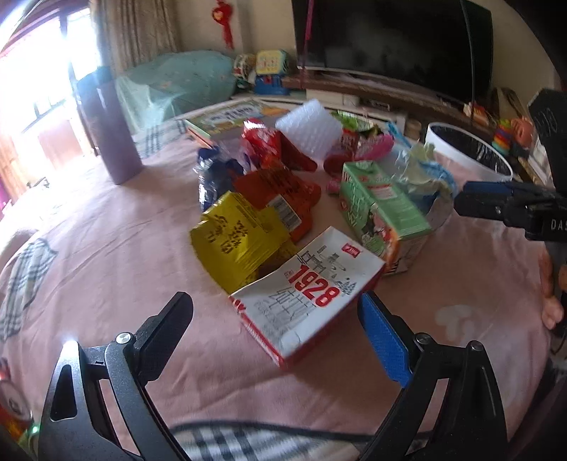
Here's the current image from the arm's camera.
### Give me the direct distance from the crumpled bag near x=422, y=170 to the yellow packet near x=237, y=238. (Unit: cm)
About 14.7 centimeters.

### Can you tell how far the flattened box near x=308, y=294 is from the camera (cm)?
Roughly 11.1 centimeters.

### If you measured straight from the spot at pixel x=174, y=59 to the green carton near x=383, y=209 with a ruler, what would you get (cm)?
approx 200.7 centimeters

